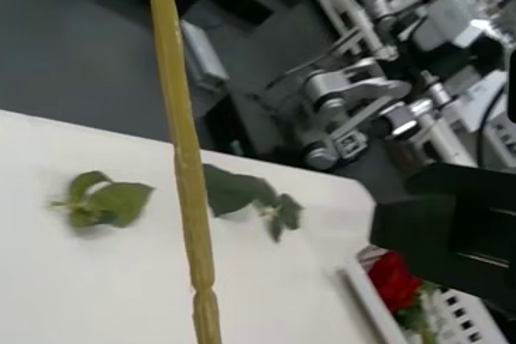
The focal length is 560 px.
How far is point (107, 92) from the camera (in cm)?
222.4
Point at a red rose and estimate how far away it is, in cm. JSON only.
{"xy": [394, 284], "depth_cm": 84.5}
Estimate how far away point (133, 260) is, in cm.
52.6
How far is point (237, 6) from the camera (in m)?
4.027
